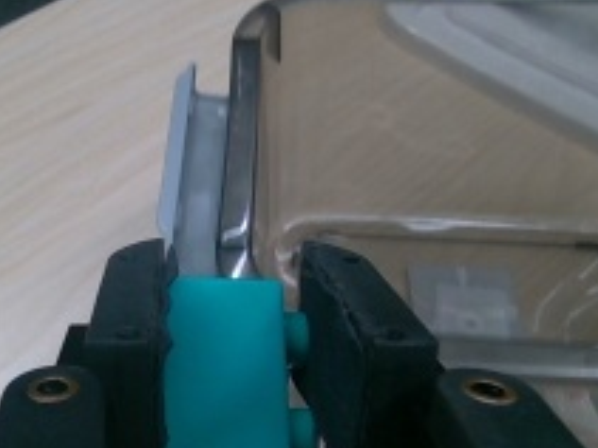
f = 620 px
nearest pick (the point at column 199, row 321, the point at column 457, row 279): the point at column 199, row 321
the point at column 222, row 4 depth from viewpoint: 0.47 m
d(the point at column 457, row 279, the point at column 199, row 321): 0.25 m
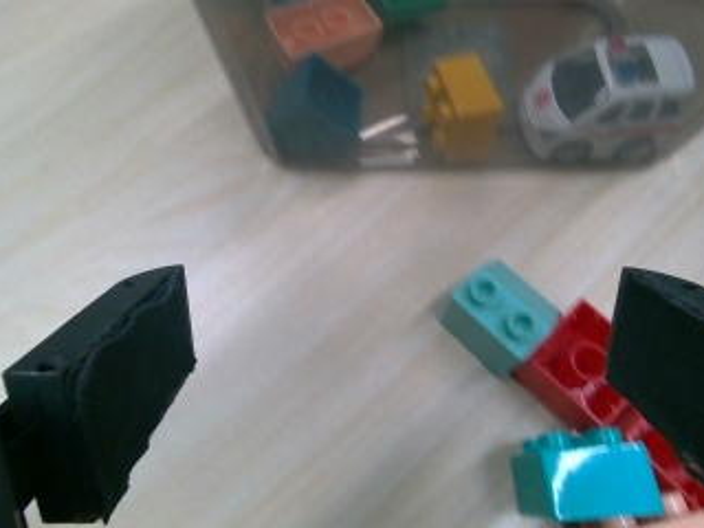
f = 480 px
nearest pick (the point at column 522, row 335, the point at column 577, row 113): the point at column 522, row 335
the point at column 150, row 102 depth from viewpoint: 0.24 m
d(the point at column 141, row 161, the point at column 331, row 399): 0.14 m
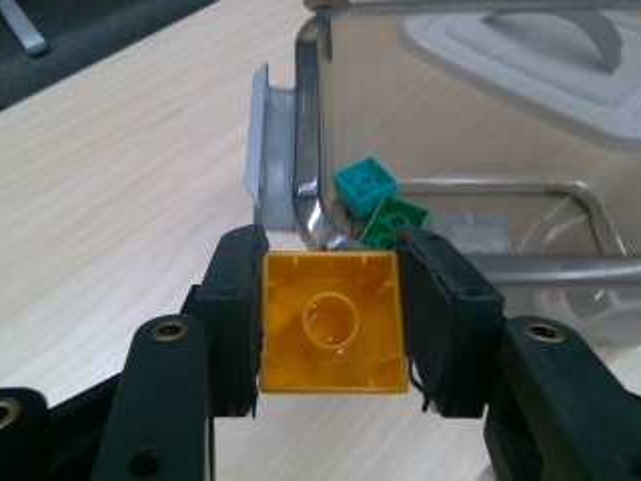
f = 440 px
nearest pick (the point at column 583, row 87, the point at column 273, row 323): the point at column 273, row 323
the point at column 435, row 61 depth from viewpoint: 0.41 m
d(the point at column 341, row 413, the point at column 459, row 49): 0.34 m
